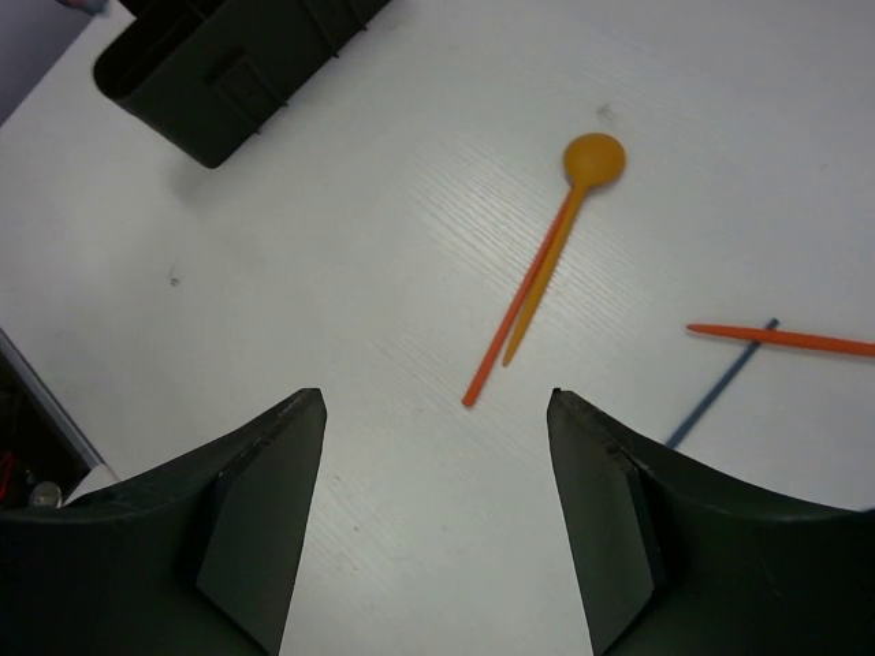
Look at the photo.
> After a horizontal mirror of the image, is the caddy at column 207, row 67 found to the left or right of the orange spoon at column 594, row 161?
right
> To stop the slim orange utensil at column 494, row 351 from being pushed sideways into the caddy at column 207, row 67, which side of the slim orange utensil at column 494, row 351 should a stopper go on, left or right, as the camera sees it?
left
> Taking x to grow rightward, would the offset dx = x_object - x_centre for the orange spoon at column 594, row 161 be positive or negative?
positive
